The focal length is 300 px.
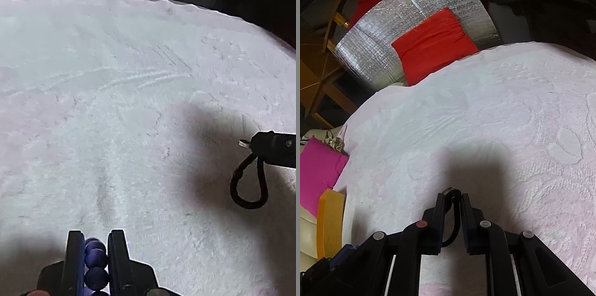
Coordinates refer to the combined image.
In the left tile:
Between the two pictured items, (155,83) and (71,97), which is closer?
(71,97)

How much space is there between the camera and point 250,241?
0.210 metres

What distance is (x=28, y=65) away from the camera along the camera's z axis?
12.40 inches

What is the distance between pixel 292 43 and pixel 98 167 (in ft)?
3.012

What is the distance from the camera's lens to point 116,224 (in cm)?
19.6

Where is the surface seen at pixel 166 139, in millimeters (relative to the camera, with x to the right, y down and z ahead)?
(16, -7, 265)

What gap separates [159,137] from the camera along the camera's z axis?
266 millimetres

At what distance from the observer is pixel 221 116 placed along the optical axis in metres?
0.311

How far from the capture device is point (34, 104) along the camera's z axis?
26.5cm

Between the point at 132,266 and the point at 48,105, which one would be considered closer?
the point at 132,266

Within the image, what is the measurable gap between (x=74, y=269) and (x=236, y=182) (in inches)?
7.34

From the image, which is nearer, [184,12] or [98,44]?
[98,44]

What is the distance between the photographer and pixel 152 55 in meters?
0.383

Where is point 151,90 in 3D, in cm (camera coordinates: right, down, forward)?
(0.4, -6.0, 31.6)

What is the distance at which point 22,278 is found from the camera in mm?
155

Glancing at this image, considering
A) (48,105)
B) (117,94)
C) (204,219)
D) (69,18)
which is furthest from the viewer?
(69,18)

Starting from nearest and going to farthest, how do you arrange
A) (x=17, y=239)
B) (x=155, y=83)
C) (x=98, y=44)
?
1. (x=17, y=239)
2. (x=155, y=83)
3. (x=98, y=44)

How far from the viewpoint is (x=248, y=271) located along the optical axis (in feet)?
0.627

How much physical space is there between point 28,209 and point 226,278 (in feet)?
0.468

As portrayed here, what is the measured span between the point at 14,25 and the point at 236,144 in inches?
14.17

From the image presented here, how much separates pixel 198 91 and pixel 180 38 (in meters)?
0.159

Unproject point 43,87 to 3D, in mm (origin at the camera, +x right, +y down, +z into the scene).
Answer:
(-104, -62, 286)

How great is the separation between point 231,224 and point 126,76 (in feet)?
0.642
